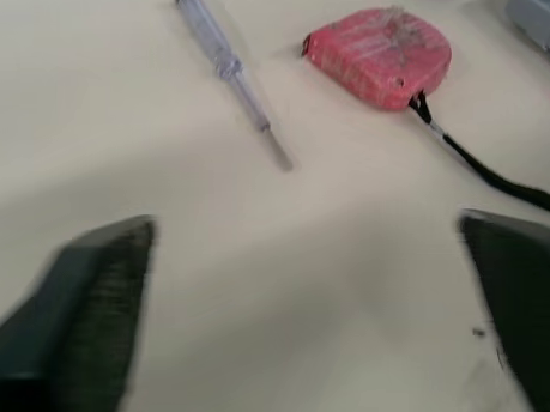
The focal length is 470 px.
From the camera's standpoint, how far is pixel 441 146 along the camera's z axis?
0.192 meters

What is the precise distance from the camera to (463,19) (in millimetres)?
240

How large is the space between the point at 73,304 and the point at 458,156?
0.542 feet

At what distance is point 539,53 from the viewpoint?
0.232 m

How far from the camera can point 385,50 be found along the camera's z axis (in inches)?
8.11

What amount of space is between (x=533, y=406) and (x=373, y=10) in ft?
0.633

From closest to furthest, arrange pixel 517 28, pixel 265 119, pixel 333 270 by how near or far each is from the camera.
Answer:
1. pixel 333 270
2. pixel 265 119
3. pixel 517 28

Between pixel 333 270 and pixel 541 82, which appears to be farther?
pixel 541 82

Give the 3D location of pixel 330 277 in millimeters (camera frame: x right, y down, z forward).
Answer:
(17, 22, 151)

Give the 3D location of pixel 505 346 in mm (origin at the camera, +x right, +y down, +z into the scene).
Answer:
(42, 26, 89)

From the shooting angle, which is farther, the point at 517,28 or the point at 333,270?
the point at 517,28

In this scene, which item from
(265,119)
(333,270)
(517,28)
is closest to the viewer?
(333,270)

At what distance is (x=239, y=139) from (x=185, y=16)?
0.078m

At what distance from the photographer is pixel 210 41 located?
0.208 m

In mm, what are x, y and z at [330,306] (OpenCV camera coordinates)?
(17, 30, 144)

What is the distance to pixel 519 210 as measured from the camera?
17.9 centimetres

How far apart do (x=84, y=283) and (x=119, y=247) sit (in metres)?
0.015

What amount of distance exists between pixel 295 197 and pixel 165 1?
125 millimetres

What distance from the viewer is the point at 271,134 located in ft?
0.606

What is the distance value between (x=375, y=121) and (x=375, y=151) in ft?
0.053

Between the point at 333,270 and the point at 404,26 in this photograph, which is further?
the point at 404,26

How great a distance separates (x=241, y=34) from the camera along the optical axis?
8.40 inches

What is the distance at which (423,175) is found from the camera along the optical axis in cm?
18.3
